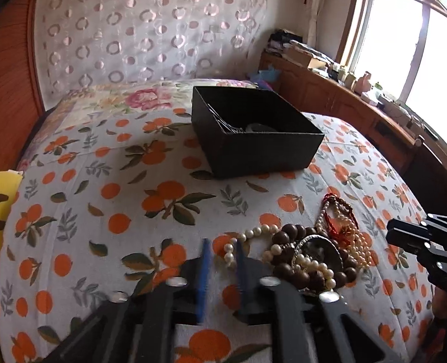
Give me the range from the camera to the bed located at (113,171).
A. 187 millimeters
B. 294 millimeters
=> A
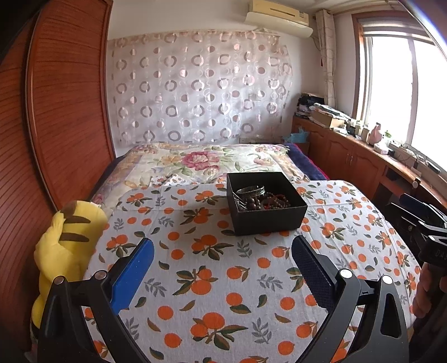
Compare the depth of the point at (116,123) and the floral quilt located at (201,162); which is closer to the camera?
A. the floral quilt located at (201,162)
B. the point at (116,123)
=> A
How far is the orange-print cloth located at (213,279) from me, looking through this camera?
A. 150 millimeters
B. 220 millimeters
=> B
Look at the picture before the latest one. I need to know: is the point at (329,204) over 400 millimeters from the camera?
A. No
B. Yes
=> A
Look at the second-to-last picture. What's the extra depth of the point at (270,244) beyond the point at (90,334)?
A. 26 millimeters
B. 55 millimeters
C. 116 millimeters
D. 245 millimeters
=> C
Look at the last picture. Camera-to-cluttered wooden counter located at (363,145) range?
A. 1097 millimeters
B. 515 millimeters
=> A
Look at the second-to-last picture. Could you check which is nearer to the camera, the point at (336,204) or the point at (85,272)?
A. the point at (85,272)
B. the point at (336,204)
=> A
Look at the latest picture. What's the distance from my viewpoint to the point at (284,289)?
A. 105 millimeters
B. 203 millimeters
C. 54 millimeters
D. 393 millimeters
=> B
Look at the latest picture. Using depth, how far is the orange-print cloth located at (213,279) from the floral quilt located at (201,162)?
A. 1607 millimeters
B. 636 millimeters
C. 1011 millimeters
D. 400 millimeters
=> C
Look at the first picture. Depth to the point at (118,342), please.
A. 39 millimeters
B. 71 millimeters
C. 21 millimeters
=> A
